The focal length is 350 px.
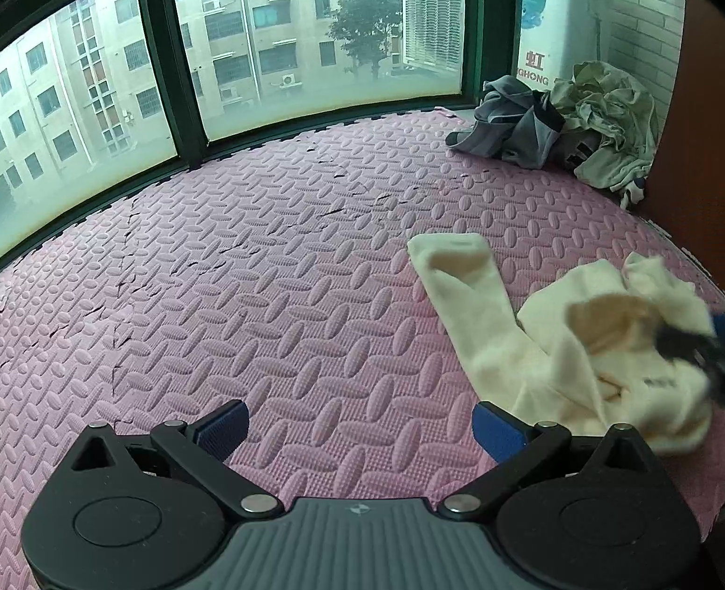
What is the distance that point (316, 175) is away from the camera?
1.455ft

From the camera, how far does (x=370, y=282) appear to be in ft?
0.974

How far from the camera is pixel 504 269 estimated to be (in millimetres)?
299

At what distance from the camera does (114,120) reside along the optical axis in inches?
17.12

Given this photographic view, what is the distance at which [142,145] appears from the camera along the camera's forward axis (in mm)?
494

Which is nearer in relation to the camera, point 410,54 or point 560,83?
point 560,83

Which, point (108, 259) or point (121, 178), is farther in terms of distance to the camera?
point (121, 178)

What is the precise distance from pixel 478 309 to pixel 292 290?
15.5 centimetres

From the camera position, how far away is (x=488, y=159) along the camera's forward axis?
461mm

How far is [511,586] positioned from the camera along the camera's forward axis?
0.033m

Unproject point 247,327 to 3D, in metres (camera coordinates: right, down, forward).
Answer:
(-0.093, 0.026, 0.271)

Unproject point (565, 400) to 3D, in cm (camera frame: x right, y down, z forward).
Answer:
(12.2, 6.1, 17.6)

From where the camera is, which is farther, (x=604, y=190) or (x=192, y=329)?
(x=604, y=190)

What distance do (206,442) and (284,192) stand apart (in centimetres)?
36.7

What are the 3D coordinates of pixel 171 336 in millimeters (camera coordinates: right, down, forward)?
(-167, 33, 269)

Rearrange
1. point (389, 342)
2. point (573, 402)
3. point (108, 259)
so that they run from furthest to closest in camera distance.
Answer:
1. point (108, 259)
2. point (389, 342)
3. point (573, 402)

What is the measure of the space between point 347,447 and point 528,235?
0.276m

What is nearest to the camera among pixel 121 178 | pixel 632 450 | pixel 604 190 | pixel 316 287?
pixel 632 450

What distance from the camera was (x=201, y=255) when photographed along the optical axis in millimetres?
344

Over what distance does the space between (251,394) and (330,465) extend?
0.077 meters

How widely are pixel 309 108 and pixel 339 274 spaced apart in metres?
0.460

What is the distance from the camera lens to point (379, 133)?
0.545 m

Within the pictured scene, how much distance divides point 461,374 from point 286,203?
28.3 cm
